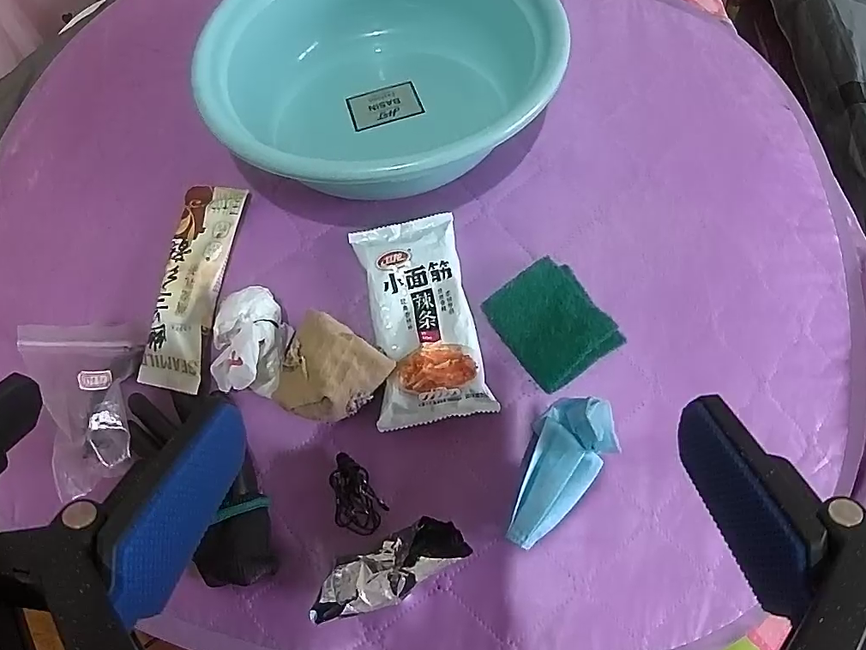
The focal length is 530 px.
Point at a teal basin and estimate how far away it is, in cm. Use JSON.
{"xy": [373, 61], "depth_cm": 44.2}
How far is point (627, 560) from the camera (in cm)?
27.1
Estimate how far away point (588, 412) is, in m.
0.250
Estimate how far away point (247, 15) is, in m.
0.367
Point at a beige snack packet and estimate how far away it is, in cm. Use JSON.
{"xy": [173, 358], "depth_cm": 30.4}
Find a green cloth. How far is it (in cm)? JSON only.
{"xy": [544, 316], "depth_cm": 33.2}
